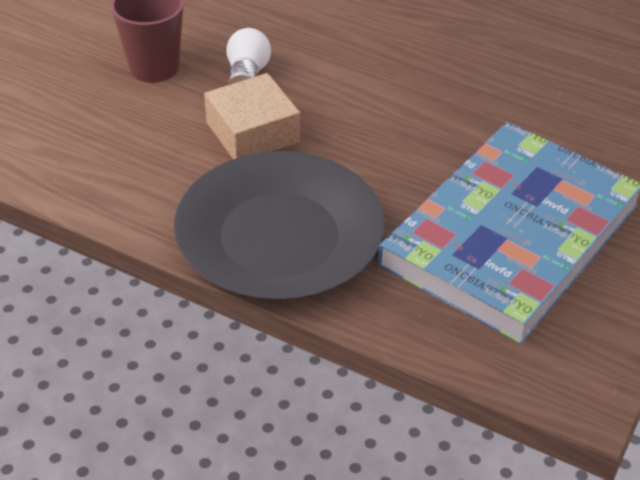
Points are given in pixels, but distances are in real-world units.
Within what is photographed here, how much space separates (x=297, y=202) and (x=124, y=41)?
0.247 metres

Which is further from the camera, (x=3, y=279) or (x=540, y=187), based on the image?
(x=3, y=279)

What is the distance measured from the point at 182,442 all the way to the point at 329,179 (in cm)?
81.0

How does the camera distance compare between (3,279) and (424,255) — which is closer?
(424,255)

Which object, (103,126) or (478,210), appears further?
(103,126)

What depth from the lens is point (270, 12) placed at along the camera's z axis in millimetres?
1228

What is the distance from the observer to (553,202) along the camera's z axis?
3.255 ft

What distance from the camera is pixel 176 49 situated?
1126mm

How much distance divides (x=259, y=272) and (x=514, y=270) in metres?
0.208

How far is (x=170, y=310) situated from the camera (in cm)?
190.3

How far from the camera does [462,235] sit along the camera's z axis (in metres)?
0.963

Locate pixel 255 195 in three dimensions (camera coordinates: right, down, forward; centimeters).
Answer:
(-5.7, -3.9, 102.3)

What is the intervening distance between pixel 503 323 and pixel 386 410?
0.875 m

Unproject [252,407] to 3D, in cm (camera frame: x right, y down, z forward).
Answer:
(-10.3, 25.5, 176.8)

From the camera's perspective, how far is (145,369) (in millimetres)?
1817

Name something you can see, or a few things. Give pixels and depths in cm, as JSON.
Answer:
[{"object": "book", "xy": [510, 230], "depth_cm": 96.8}, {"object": "cup", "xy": [151, 39], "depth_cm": 109.5}]

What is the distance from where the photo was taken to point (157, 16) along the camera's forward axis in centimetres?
114.6

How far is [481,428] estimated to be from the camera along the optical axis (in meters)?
1.746
